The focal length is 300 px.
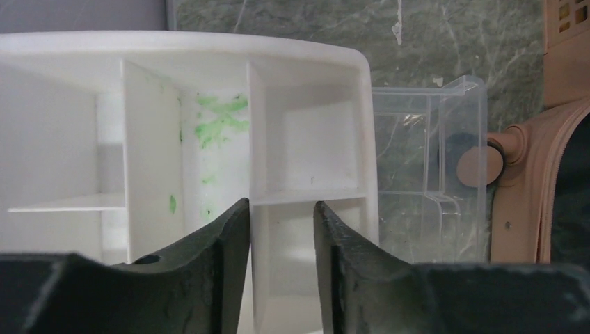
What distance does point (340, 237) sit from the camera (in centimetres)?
9.4

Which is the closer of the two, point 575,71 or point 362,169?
point 362,169

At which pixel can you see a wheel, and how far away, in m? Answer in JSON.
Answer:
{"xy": [479, 165], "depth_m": 0.315}

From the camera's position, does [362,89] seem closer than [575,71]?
Yes

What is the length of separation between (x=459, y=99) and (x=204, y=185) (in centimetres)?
32.9

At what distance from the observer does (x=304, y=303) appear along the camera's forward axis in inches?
6.88

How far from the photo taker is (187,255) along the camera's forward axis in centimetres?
7.9

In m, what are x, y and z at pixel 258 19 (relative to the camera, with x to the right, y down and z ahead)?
(-0.045, -0.186, 0.373)

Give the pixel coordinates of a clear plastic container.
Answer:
(431,139)

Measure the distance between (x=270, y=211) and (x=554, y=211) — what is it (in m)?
0.358

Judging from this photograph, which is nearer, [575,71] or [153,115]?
[153,115]

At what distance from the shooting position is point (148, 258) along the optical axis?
0.252ft

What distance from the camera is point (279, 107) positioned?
170 millimetres

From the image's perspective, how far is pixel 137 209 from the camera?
13.8 cm

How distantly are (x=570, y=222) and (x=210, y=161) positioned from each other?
40.7 centimetres

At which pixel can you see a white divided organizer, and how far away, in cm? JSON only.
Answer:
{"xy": [209, 62], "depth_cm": 13.4}

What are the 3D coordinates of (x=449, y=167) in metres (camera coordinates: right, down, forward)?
(0.191, -0.002, 0.368)

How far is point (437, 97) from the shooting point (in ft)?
1.198

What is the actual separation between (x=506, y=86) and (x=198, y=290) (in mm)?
423

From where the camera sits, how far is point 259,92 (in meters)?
0.151
